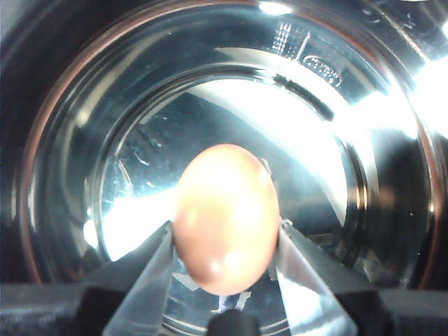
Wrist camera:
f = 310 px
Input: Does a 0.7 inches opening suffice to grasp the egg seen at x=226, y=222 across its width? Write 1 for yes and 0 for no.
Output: 0
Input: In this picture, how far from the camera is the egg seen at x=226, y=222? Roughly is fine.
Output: The depth is 4 inches.
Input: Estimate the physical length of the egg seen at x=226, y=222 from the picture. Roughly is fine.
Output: Roughly 2 inches.
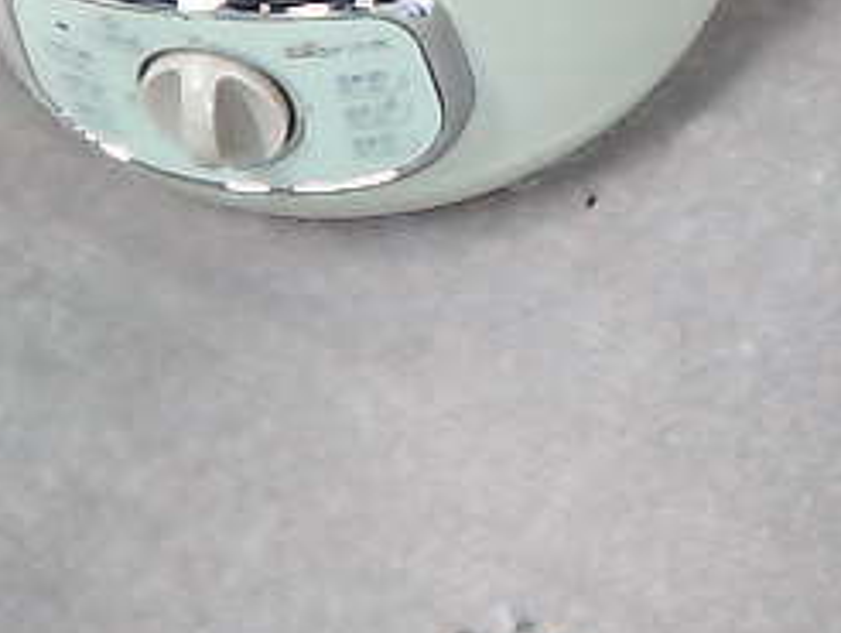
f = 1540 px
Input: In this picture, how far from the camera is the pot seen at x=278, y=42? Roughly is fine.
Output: The depth is 15 inches.
